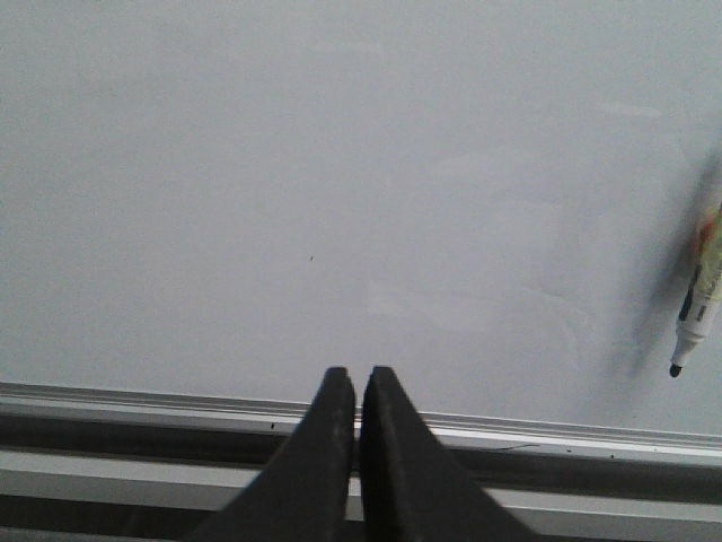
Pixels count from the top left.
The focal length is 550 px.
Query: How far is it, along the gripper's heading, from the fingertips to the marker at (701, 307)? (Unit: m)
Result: ~0.138 m
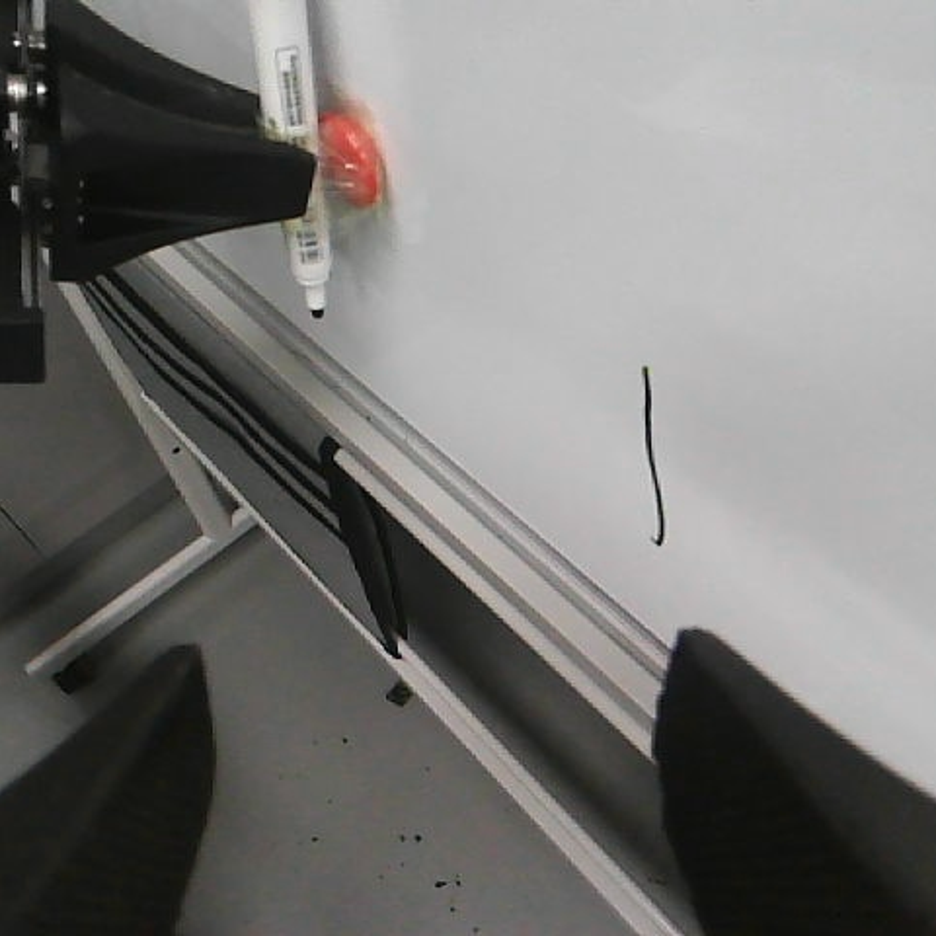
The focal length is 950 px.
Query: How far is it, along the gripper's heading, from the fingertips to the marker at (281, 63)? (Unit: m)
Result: ~0.174 m
